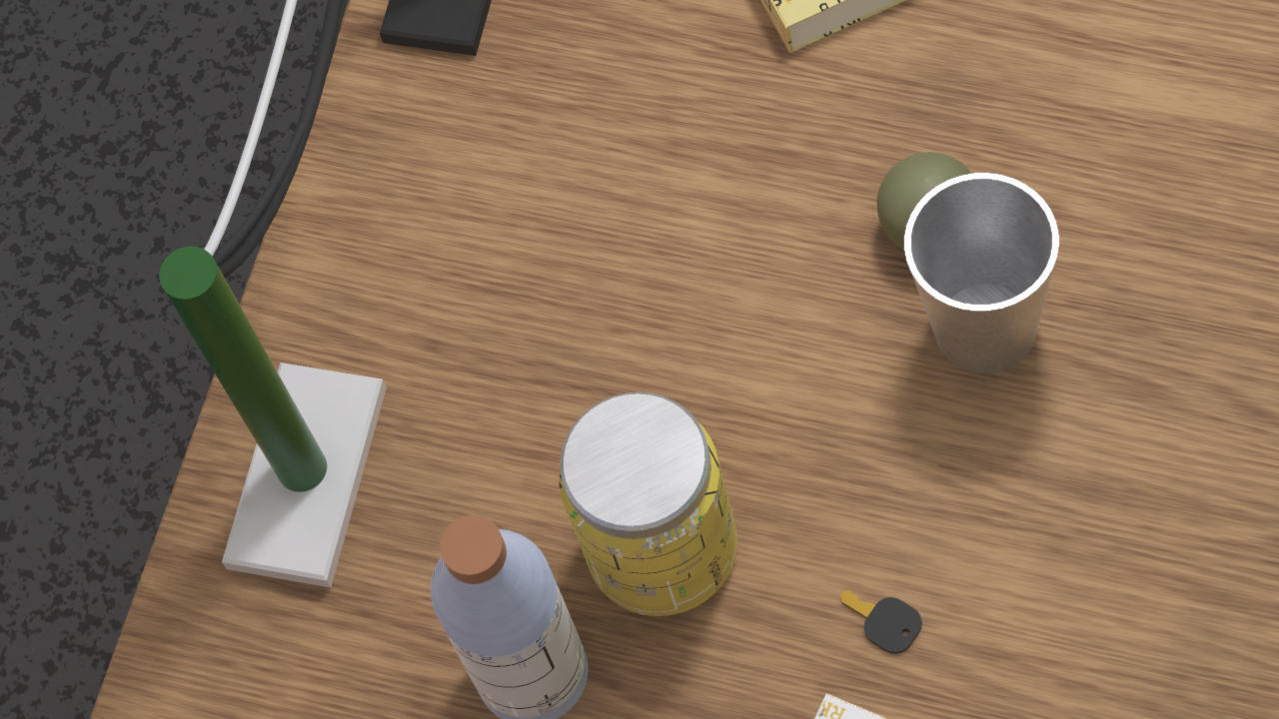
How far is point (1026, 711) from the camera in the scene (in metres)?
1.591

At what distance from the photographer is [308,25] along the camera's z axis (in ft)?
9.515

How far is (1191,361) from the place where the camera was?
165.9cm

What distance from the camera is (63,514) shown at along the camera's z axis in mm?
2723

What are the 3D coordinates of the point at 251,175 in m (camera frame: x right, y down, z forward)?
(-0.356, -0.169, 2.841)

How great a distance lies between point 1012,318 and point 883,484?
0.406ft

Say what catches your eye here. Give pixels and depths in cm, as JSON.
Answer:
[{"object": "key", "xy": [886, 621], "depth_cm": 161.7}, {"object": "jar", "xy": [647, 503], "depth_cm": 152.9}]

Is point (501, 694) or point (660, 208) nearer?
point (501, 694)

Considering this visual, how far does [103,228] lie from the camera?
2.837 meters

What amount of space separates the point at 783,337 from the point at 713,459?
0.159m

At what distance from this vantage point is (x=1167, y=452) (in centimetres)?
164.0

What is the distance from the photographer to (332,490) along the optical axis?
5.490ft

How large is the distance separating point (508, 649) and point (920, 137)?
41.1cm

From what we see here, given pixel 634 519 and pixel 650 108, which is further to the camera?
pixel 650 108

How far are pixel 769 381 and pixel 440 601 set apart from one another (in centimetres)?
26.8

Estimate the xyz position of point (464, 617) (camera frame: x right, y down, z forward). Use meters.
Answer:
(-0.084, 0.124, 1.494)

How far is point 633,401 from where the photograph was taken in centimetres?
155.3
